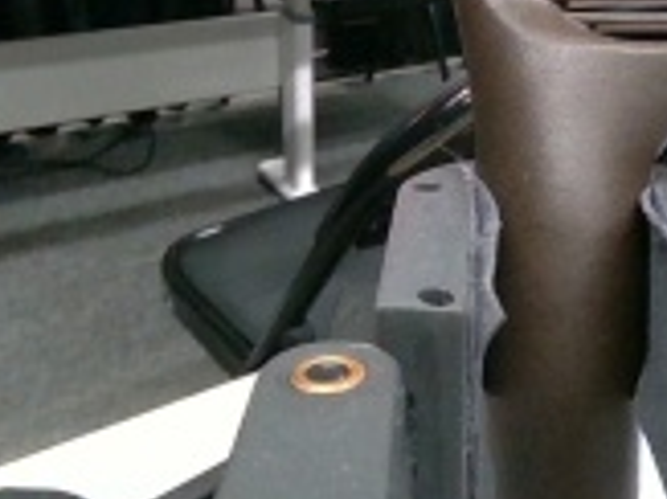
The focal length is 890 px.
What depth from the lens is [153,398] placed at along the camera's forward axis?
1417 millimetres

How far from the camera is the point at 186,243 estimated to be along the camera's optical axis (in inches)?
37.71

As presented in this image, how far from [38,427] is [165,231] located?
0.549 meters

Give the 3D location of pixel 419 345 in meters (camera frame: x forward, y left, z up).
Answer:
(0.080, -0.008, -0.009)

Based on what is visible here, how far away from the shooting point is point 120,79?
1.673 metres

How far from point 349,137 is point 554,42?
206.2cm

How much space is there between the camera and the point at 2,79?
5.185 feet

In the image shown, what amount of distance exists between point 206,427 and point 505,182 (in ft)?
1.143

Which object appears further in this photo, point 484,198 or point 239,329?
point 239,329

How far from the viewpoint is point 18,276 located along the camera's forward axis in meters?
1.696

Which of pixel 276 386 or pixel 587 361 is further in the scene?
pixel 587 361

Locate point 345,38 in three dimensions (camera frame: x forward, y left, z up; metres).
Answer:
(2.328, -0.040, 0.546)

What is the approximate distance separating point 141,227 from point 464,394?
1.795 meters

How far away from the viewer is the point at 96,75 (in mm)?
1650

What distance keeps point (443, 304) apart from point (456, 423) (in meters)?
0.011

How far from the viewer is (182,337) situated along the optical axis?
1.544m

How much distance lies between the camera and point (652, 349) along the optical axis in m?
0.094

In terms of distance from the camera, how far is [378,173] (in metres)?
0.539

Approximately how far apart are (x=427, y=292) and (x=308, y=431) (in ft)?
0.065

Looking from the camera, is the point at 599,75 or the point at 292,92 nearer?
the point at 599,75

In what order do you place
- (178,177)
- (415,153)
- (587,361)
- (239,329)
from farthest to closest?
(178,177) > (239,329) > (415,153) > (587,361)

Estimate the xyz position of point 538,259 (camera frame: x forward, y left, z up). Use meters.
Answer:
(0.098, -0.023, -0.001)

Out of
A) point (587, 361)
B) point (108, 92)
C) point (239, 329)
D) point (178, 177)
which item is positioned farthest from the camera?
point (178, 177)
